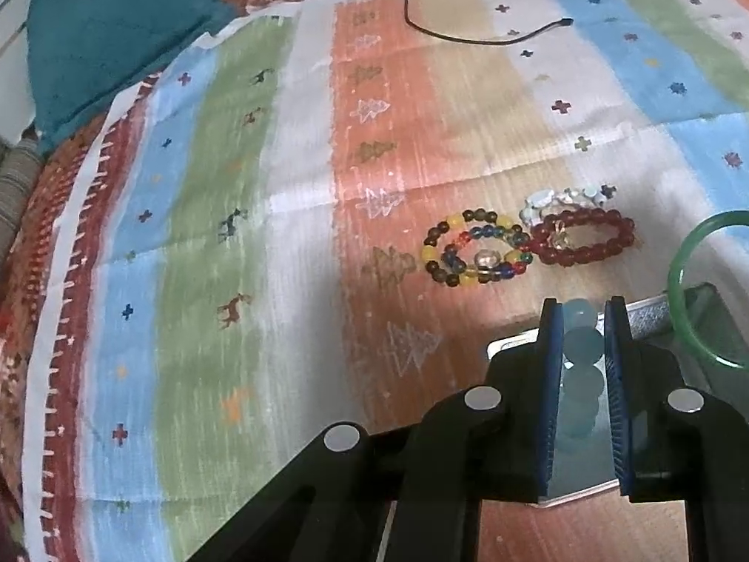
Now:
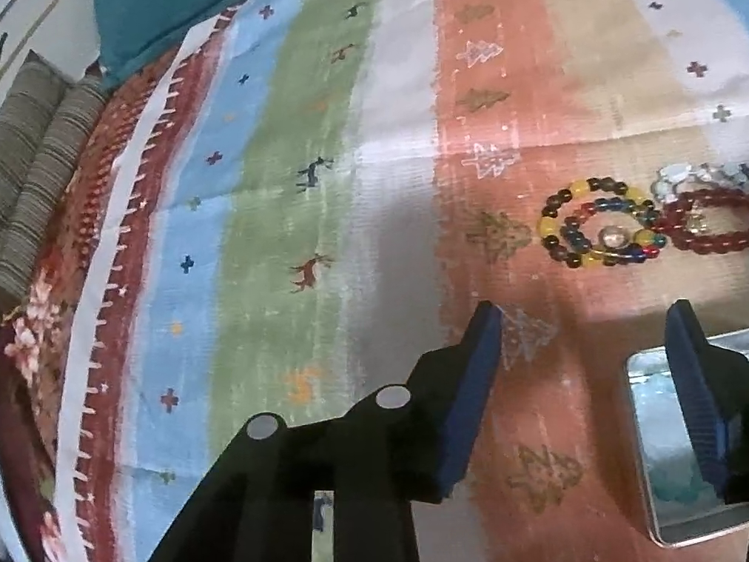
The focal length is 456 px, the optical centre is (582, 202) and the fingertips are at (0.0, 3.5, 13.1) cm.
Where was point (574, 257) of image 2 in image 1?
[452, 278]
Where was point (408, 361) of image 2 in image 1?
[319, 377]
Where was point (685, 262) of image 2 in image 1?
[551, 274]
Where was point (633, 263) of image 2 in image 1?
[504, 279]
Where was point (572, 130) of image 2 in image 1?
[449, 171]
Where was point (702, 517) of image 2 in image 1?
[590, 494]
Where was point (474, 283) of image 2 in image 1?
[369, 306]
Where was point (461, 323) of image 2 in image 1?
[360, 339]
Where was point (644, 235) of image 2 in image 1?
[513, 255]
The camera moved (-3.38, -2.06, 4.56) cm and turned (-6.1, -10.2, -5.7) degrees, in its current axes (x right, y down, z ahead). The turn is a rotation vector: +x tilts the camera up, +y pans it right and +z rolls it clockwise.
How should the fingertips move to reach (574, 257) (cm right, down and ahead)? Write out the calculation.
Same point in image 1: (452, 278)
Lens distortion: too large to triangulate
Depth by eye: about 28.3 cm
Right of the camera = (x - centre x) * depth / focal length = (574 - 582) * 28.3 / 456 = -0.5 cm
Down from the camera = (y - centre y) * depth / focal length = (257 - 202) * 28.3 / 456 = 3.4 cm
From the fingertips = (right, down, depth) - fingertips = (-0.5, 3.4, 28.3) - (0.0, 3.5, 13.1) = (-0.5, -0.1, 15.2) cm
Between the fingers? no
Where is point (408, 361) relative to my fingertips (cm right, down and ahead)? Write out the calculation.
Same point in image 1: (319, 377)
Lens distortion: too large to triangulate
Depth by eye: about 23.7 cm
Right of the camera: about -10.0 cm
Down from the camera: about 9.1 cm
From the fingertips = (right, down, depth) - fingertips = (-10.0, 9.1, 23.7) - (0.0, 3.5, 13.1) = (-10.0, 5.6, 10.6) cm
Between the fingers? no
